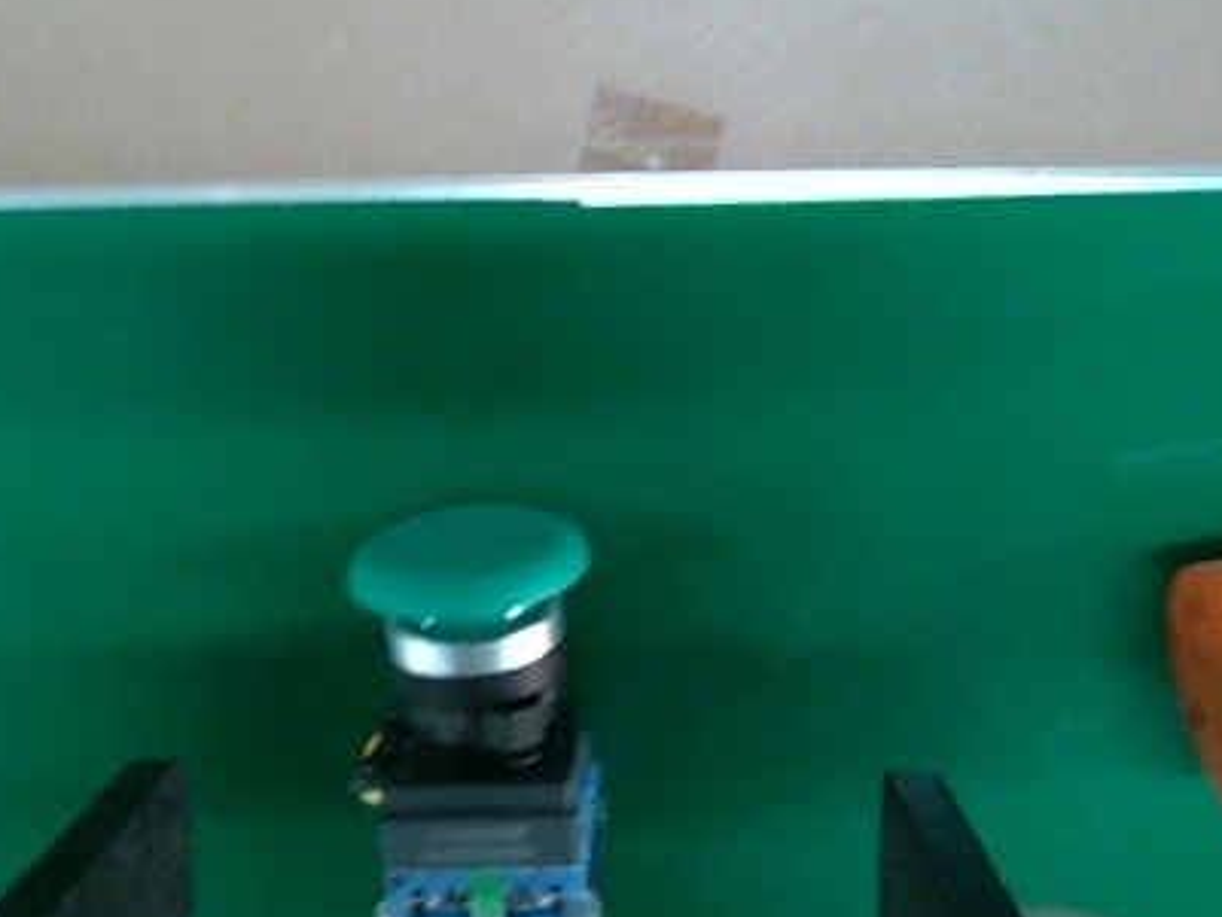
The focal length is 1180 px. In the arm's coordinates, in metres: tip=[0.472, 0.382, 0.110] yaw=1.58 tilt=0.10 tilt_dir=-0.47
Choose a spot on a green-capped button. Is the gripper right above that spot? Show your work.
Green-capped button: at (455, 571)
Going straight down, the gripper lands at: (564, 694)
Error right in the image ≈ -0.017 m
Error up in the image ≈ 0.021 m
Image right, in the arm's axes = (cos(yaw), sin(yaw)) = (cos(1.58), sin(1.58)) = (-0.009, 1.000)
Image up, in the arm's axes = (-sin(yaw), cos(yaw)) = (-1.000, -0.009)
Move = error right * image right + error up * image up = -0.017 * (-0.009, 1.000) + 0.021 * (-1.000, -0.009) = (-0.021, -0.017) m
New position = tip + move = (0.472, 0.382) + (-0.021, -0.017) = (0.451, 0.365) m
Distance to move = sqrt((-0.021)^2 + (-0.017)^2) = 0.027 m
Lined up (within 0.02 m)? 0.027 >= 0.02, so no
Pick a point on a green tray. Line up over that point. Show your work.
Green tray: at (16, 488)
Going straight down, the gripper lands at: (564, 694)
Error right in the image ≈ -0.098 m
Error up in the image ≈ 0.031 m
Image right, in the arm's axes = (cos(yaw), sin(yaw)) = (cos(1.58), sin(1.58)) = (-0.009, 1.000)
Image up, in the arm's axes = (-sin(yaw), cos(yaw)) = (-1.000, -0.009)
Move = error right * image right + error up * image up = -0.098 * (-0.009, 1.000) + 0.031 * (-1.000, -0.009) = (-0.030, -0.098) m
New position = tip + move = (0.472, 0.382) + (-0.030, -0.098) = (0.442, 0.284) m
Distance to move = sqrt((-0.030)^2 + (-0.098)^2) = 0.102 m
Lined up before the move (within 0.02 m)? 0.102 >= 0.02, so no
